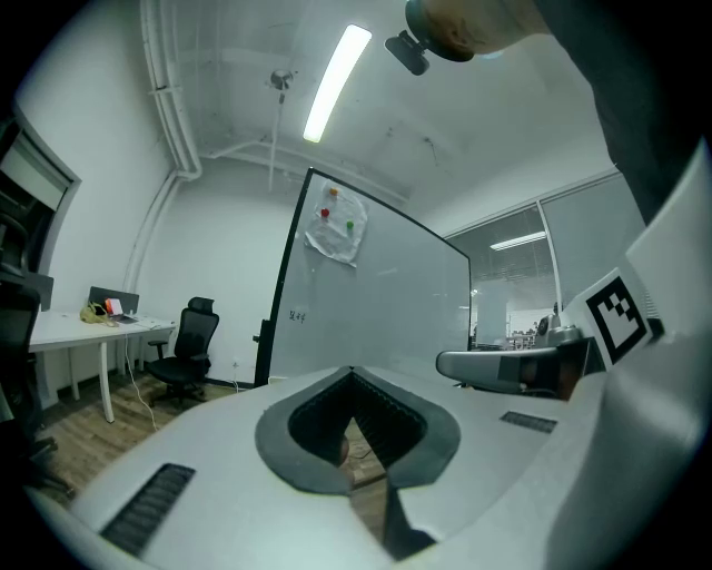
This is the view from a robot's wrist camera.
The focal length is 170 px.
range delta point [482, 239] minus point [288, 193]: -79 cm
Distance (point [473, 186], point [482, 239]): 81 cm
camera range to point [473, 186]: 177 cm
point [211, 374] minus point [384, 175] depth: -97 cm
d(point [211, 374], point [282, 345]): 232 cm
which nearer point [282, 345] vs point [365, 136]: Point [282, 345]
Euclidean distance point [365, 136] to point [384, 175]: 80 cm
